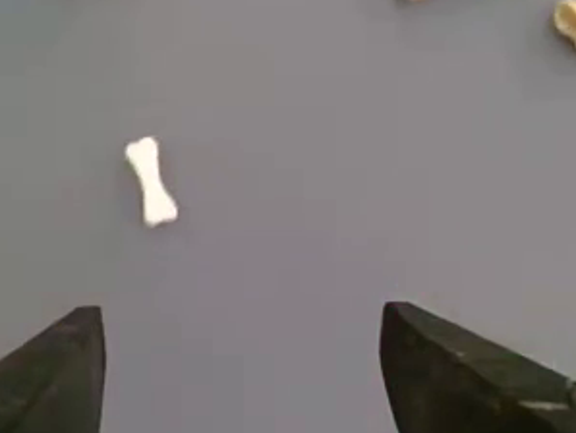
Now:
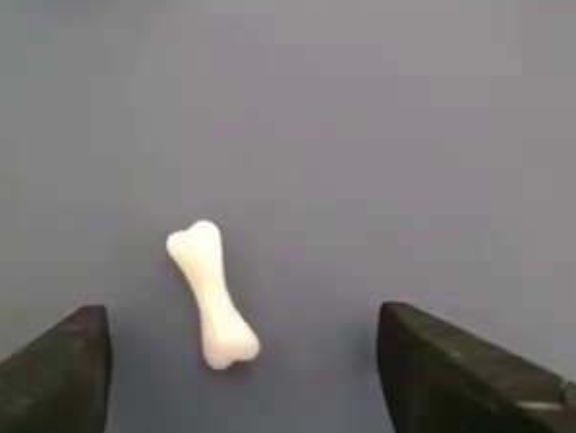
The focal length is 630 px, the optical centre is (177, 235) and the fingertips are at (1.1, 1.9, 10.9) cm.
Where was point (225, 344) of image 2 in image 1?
[157, 212]
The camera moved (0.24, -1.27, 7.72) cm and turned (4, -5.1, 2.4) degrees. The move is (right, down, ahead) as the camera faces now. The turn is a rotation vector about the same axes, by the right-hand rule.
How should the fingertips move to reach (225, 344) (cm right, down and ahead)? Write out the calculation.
In image 1: (157, 212)
Lens distortion: small
Corrected for the turn = (157, 212) rotated by (-4, 5.1, -2.4) degrees = (213, 256)
Disparity in y = 256 - 344 = -88 px
Pixels from centre = 256 - 235 = 21 px
Depth = (focal length * move down - pixels from centre * move ahead) / disparity = (630 * (-1.27) - 21 * 7.72) / (-88) = (-800.1 - 162.12) / (-88) = -962.22 / (-88) = 10.9 cm
Right of the camera = (x - centre x) * depth / focal length = (225 - 177) * 10.9 / 630 = 0.8 cm
Down from the camera = (y - centre y) * depth / focal length = (344 - 235) * 10.9 / 630 = 1.9 cm
From the fingertips = (right, down, depth) - fingertips = (0.8, 1.9, 10.9) - (1.1, 1.9, 10.9) = (-0.3, 0.0, 0.0) cm
Would the fingertips close on that exact spot? yes
